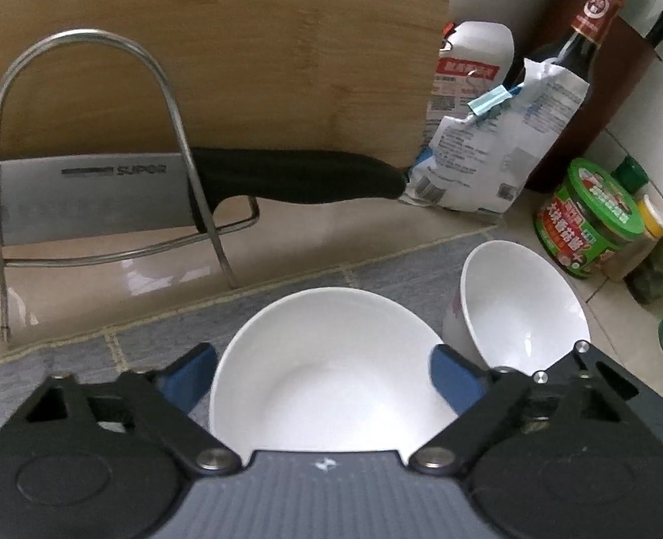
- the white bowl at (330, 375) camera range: 18 centimetres.
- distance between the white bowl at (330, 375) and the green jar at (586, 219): 27 centimetres.
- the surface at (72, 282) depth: 18 centimetres.
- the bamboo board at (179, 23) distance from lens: 12 centimetres.
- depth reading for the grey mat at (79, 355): 16 centimetres.
